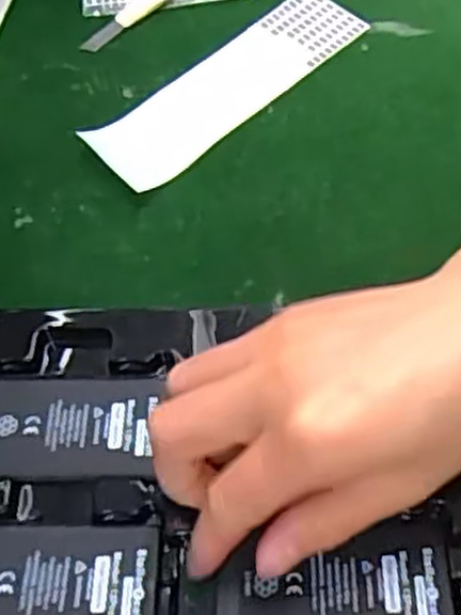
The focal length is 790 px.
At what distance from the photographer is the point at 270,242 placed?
0.390 m

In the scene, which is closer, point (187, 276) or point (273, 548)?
point (273, 548)

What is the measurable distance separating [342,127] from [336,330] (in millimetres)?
175

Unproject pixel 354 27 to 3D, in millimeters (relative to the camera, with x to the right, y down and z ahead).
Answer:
(75, -168, 457)

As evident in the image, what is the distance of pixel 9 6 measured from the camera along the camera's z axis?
1.560 ft

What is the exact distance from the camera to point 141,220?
0.397m

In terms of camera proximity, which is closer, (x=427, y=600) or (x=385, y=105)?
(x=427, y=600)

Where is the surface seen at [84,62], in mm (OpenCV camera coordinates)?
(-85, -143, 450)

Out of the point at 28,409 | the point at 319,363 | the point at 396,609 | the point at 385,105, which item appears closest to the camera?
the point at 319,363

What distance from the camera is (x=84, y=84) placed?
441 mm

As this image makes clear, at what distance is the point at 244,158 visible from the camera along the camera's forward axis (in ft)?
1.357

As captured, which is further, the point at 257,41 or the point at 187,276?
the point at 257,41

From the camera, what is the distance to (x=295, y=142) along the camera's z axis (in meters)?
0.418

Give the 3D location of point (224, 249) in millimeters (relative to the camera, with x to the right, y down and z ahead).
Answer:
(-3, -29, 388)

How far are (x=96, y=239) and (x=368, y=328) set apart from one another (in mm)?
163

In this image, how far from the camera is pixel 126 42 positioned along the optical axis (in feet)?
1.502

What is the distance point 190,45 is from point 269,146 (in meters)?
0.089

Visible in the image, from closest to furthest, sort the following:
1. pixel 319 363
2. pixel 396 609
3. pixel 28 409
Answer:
pixel 319 363 → pixel 396 609 → pixel 28 409

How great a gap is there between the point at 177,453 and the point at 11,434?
0.297ft

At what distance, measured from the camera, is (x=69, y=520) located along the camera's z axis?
32.8 centimetres

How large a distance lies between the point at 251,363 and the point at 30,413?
11.1cm

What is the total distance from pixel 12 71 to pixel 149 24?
87 millimetres

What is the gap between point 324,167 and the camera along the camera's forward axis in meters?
0.409
